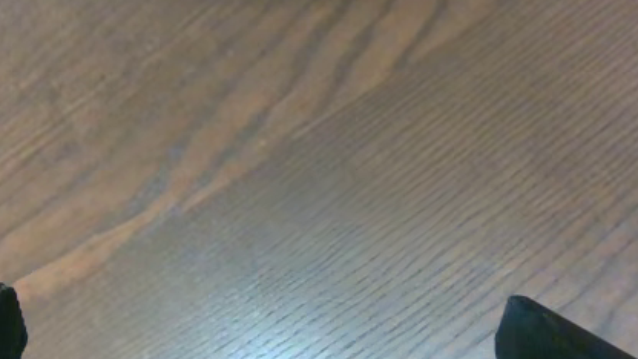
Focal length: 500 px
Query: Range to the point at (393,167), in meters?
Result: approximately 0.285 meters
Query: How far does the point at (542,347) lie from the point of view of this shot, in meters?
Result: approximately 0.087 meters
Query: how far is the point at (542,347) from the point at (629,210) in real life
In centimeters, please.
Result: approximately 23.8 centimeters
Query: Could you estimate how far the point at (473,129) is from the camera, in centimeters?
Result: approximately 28.4 centimeters
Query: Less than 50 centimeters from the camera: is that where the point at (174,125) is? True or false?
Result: true
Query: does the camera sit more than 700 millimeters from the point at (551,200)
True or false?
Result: false
